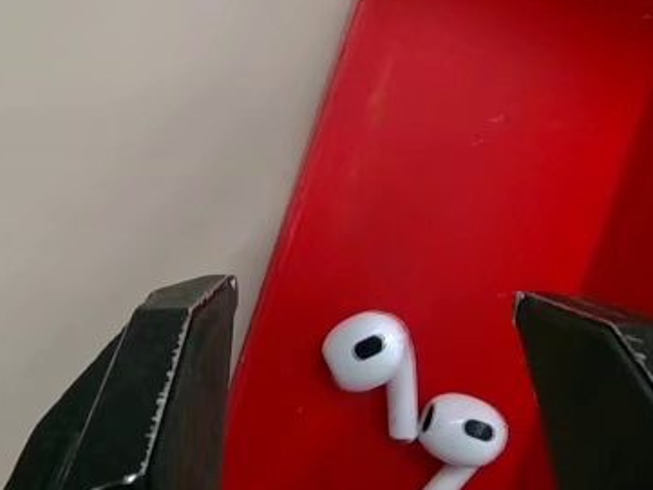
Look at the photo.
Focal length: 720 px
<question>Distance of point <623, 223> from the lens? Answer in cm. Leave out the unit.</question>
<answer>17.7</answer>
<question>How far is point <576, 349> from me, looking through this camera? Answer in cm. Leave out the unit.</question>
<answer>8.3</answer>
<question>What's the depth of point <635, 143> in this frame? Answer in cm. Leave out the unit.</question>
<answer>18.1</answer>
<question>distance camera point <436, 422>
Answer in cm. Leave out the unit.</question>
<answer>16.2</answer>
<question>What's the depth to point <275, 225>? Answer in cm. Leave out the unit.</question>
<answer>15.5</answer>
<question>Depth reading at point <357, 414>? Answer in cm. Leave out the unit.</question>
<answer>16.4</answer>
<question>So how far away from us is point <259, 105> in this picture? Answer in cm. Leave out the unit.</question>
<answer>15.4</answer>
